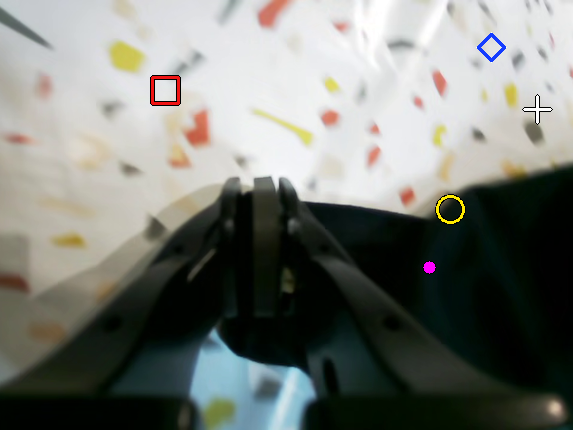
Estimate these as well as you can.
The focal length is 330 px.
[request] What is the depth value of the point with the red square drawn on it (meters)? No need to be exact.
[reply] 0.11
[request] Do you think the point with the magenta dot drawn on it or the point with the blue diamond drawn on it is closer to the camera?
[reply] point with the magenta dot drawn on it
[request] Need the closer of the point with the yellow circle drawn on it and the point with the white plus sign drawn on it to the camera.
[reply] point with the yellow circle drawn on it
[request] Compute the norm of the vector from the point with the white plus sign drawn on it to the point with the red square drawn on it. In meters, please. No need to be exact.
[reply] 0.19
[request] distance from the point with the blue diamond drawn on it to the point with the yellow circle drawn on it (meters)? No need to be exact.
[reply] 0.09
